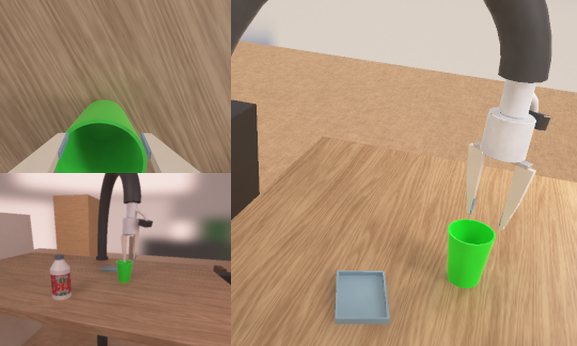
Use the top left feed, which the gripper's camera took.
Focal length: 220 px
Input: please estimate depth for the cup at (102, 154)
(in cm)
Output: The depth is 23.7 cm.
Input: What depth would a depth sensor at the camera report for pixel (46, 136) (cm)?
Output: Approximately 26.7 cm.
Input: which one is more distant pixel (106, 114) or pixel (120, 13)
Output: Pixel (120, 13).
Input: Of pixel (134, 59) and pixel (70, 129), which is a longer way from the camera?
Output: Pixel (134, 59) lies farther out.
